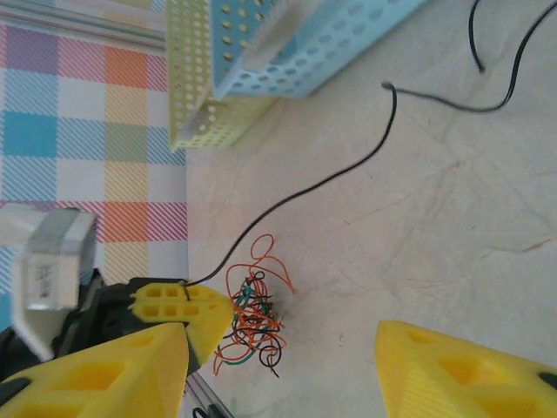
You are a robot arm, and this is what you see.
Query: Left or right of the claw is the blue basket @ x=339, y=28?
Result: right
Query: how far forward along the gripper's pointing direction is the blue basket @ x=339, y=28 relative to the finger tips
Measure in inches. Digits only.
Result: 6.4
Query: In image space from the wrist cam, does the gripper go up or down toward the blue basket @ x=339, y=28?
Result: up
